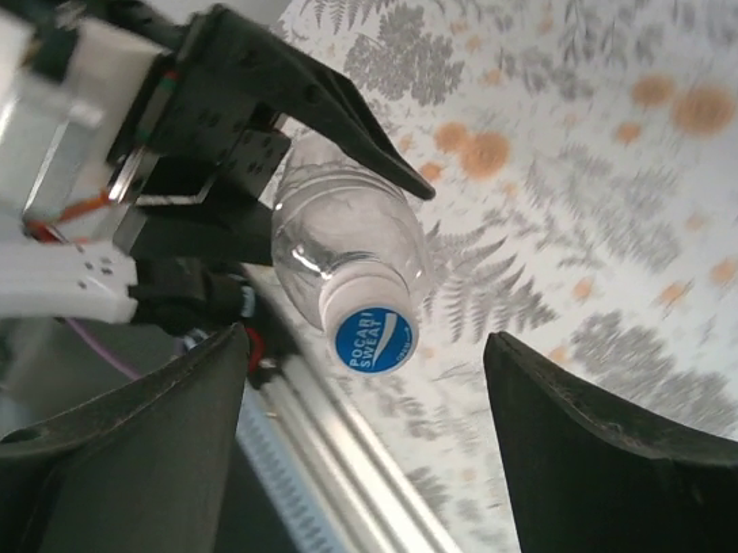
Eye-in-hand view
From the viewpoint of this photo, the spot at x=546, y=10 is 49 cm away.
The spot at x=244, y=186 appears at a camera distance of 27 cm.
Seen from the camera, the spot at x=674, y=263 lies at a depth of 39 cm.
